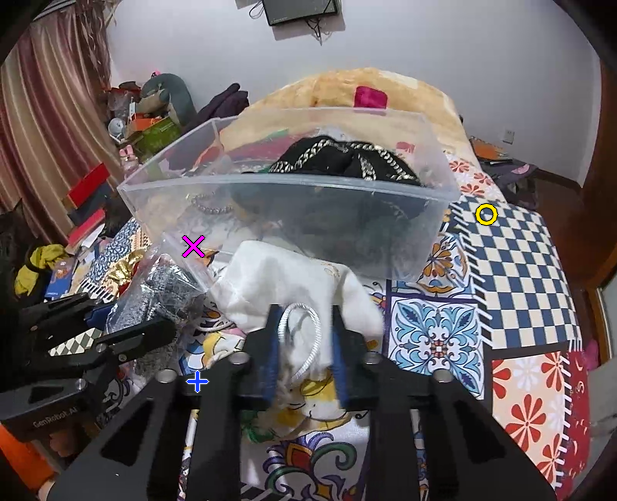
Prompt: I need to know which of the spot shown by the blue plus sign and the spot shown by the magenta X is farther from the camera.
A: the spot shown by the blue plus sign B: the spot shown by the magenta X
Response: B: the spot shown by the magenta X

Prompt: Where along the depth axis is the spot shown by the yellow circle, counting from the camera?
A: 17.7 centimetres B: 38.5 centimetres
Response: A: 17.7 centimetres

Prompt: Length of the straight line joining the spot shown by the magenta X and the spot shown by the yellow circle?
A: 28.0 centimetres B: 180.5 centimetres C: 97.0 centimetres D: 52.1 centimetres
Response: A: 28.0 centimetres

